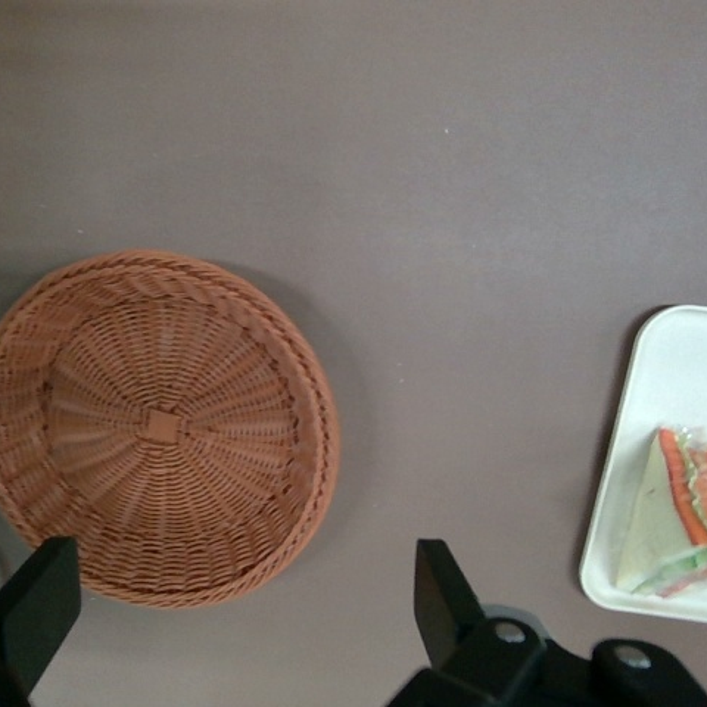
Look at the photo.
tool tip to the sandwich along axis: 20 centimeters
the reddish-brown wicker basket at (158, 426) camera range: 48 centimeters
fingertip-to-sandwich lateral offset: right by 28 centimeters
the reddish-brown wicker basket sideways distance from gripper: left by 10 centimeters
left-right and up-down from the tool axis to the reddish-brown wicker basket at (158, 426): left by 10 centimeters, then down by 5 centimeters
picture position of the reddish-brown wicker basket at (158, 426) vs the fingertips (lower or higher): higher
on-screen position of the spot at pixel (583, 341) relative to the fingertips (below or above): above
